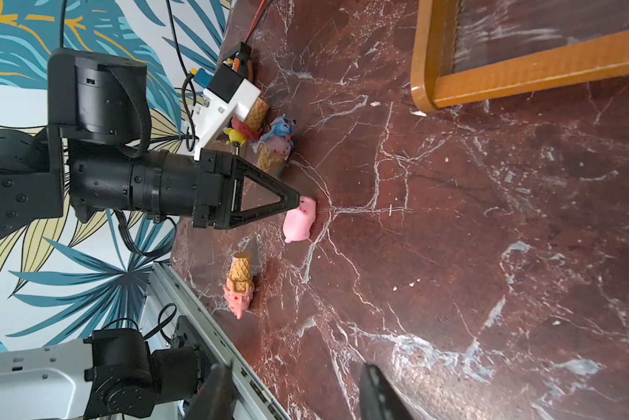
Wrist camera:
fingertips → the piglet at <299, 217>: 24.4 cm
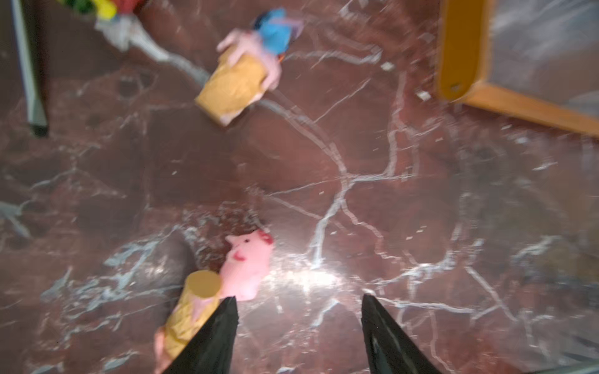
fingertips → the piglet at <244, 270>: 5.3 cm
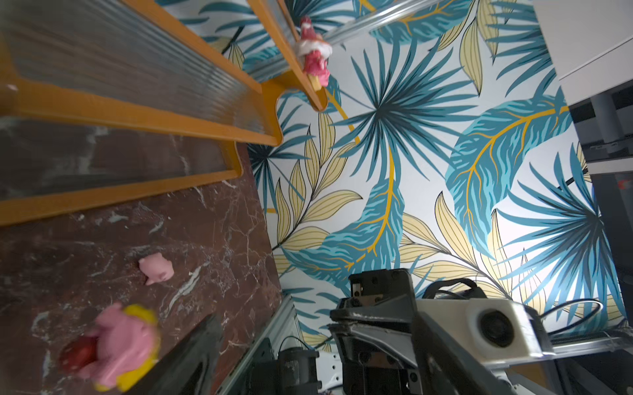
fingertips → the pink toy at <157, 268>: 32.6 cm
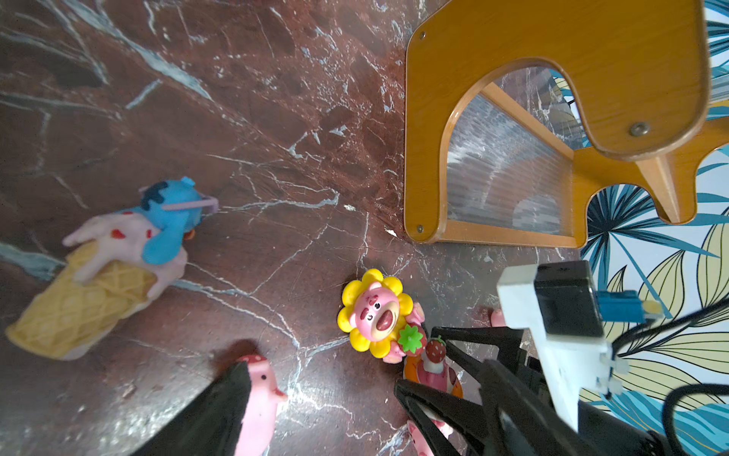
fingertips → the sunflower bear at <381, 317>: 8.9 cm
